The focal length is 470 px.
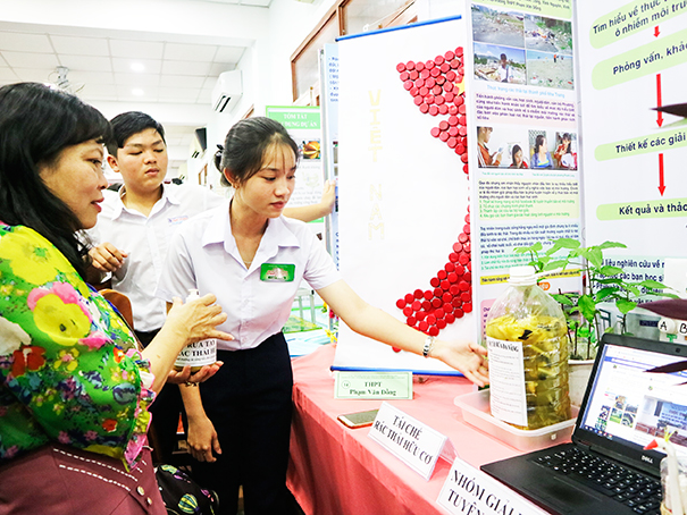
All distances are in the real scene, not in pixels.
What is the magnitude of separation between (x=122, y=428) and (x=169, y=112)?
8.49 metres

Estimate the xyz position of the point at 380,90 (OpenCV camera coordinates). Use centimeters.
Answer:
(13, -58, 161)

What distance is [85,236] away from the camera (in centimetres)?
104

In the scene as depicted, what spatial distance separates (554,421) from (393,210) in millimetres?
842

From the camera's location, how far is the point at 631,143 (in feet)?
4.34

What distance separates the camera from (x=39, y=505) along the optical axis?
747 millimetres

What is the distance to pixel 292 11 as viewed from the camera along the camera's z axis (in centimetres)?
461

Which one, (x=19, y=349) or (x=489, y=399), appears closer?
(x=19, y=349)

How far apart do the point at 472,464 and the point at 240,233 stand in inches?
36.4

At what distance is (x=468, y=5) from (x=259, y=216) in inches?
32.7

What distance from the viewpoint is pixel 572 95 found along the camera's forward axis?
1.41m

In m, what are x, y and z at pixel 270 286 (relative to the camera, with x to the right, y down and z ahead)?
(-0.22, 0.09, 1.42)

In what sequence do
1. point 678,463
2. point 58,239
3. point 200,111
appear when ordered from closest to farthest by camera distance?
point 678,463 → point 58,239 → point 200,111

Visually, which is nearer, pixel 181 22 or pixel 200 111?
pixel 181 22

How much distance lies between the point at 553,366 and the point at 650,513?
31cm

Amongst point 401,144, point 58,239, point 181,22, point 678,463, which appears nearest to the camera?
point 678,463

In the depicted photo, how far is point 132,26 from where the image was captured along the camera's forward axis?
185 inches

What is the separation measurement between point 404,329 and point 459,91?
788mm

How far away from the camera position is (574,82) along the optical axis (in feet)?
4.62

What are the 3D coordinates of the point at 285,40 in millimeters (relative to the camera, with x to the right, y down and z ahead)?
(-602, -2263, 4873)

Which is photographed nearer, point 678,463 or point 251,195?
point 678,463

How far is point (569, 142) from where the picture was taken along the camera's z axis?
140 cm

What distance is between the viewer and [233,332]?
4.51ft
